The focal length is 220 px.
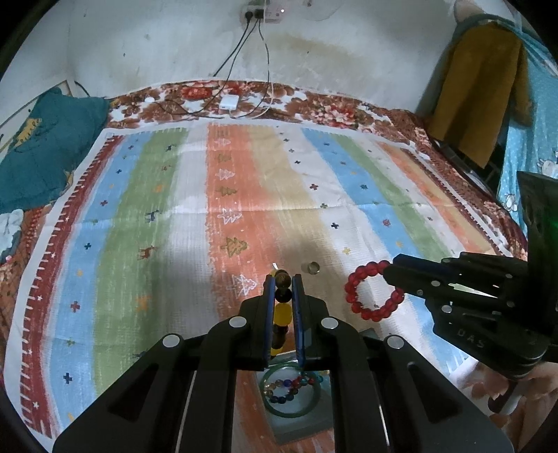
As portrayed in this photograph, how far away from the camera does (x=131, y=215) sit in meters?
0.327

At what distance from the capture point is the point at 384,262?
0.169 meters

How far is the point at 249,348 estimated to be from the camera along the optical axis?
6.5 centimetres

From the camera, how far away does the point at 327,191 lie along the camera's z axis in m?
0.479

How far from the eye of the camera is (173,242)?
0.311 meters

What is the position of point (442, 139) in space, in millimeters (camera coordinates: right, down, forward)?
(961, -549, 937)

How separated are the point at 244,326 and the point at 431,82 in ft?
5.474

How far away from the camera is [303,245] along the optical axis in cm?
36.1

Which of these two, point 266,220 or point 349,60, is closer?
point 266,220

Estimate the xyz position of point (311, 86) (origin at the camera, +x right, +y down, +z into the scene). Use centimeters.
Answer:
(14.5, -73.4, 91.3)

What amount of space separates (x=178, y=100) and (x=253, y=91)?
0.334 m

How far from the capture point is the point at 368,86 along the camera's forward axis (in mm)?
944

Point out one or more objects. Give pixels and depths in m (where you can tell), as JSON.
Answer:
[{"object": "multicoloured bead bracelet", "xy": [291, 387]}, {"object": "striped cloth", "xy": [174, 209], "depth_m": 0.357}, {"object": "green bangle", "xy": [294, 415]}, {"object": "small clear bead", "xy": [311, 267]}, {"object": "red bracelet", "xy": [373, 291]}]

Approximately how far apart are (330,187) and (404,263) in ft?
1.175

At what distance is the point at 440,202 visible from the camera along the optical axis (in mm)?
597

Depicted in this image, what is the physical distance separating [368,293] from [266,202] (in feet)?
0.828

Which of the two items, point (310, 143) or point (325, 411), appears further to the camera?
point (310, 143)

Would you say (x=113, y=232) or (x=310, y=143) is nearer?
(x=113, y=232)
